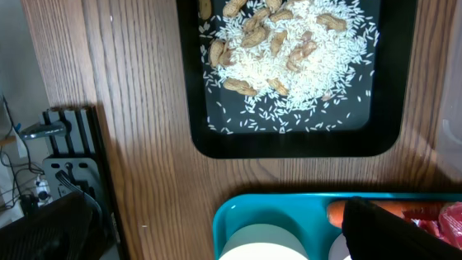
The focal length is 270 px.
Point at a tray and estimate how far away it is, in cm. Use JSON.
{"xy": [352, 140], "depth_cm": 26.6}
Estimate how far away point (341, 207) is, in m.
0.282
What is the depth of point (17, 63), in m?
1.276
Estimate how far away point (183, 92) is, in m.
0.289
